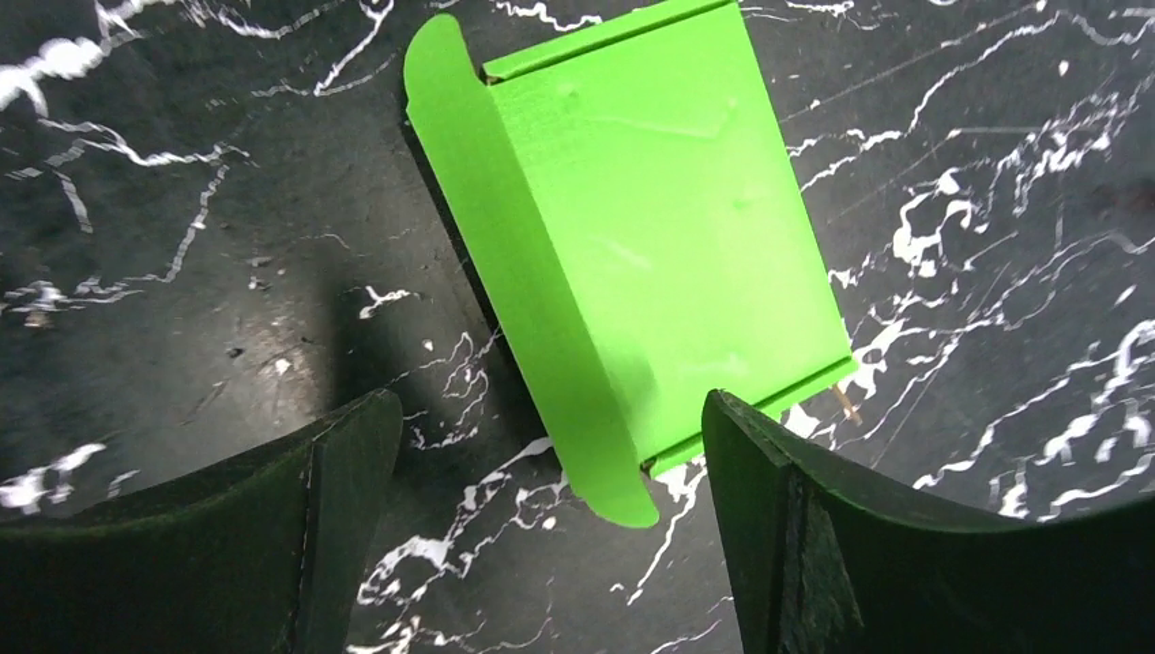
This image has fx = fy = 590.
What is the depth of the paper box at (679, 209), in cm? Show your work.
Real size ≈ 10.1 cm
Edge pixels: (488, 295), (789, 161)
Size in pixels = √((789 − 488)² + (295 − 161)²) = 329 px
Distance = focal length × real size / size in pixels = 590 × 10.1 / 329 = 18.1 cm
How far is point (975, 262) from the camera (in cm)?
23.6
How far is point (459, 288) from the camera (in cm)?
18.6
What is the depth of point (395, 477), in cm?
18.6
